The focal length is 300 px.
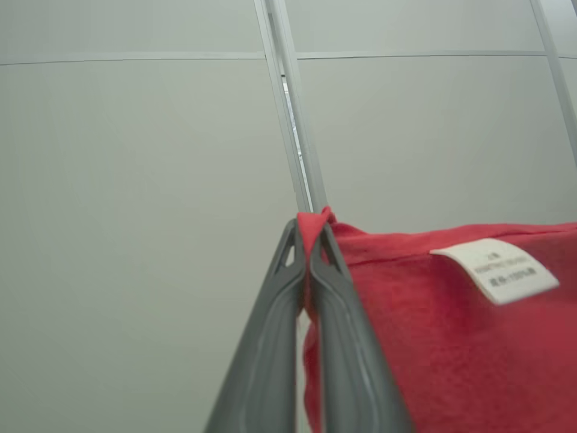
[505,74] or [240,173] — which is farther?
[505,74]

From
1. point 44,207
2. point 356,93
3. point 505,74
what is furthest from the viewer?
point 505,74

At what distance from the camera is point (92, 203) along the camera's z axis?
1.958 ft

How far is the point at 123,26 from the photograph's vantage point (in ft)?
2.070

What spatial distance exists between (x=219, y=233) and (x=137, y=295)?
0.635 feet

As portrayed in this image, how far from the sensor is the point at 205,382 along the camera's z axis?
0.611 metres

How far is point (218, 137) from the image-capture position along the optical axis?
659 mm

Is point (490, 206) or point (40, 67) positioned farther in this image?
point (490, 206)

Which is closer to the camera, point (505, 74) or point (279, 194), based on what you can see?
point (279, 194)

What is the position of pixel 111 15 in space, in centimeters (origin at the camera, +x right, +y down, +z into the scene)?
(-37.6, -42.7, 62.7)

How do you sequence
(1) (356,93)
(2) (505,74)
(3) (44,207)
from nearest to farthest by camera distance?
(3) (44,207), (1) (356,93), (2) (505,74)

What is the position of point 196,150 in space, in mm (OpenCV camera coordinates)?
(-197, -143, 647)

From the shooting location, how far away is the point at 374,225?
2.340ft

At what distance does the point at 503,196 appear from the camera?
78.1 cm

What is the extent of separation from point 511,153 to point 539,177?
0.411ft

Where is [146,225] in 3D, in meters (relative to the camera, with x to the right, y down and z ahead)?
(-0.283, 0.019, 0.616)

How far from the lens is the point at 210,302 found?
62.9cm

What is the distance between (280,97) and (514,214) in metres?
0.725

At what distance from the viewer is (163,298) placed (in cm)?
61.1

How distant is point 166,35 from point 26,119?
0.323 m

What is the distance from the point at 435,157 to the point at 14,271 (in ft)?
3.094

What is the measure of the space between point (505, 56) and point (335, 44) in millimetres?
553

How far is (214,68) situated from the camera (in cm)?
66.6
